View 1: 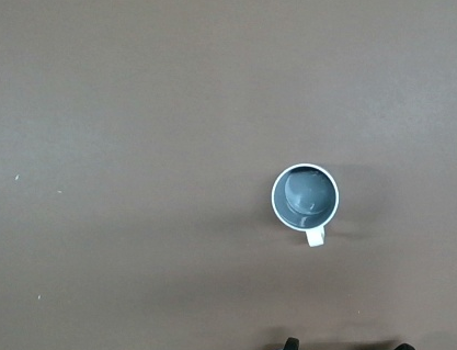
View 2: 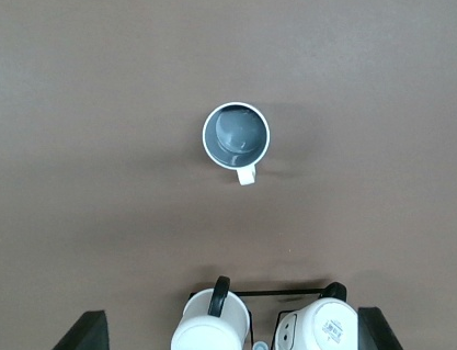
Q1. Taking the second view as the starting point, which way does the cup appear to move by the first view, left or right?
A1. right

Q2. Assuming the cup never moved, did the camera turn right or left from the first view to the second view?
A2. right

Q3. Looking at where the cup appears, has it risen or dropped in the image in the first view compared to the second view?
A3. dropped

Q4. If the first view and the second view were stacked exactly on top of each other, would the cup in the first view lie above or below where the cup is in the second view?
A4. below

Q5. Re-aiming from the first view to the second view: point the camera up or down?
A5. down

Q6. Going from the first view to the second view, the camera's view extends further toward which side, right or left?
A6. right

